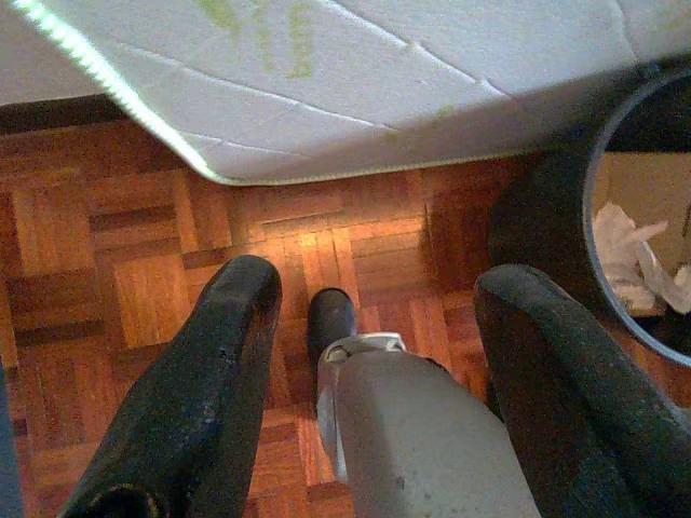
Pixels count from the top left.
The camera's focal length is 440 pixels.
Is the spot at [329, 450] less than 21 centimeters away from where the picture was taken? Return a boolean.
false
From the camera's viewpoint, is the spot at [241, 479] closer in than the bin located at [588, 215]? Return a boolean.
true
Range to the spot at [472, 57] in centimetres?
28.3 centimeters
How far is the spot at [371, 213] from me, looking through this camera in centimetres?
63.5 centimeters
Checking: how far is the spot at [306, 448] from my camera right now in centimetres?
62.0 centimeters
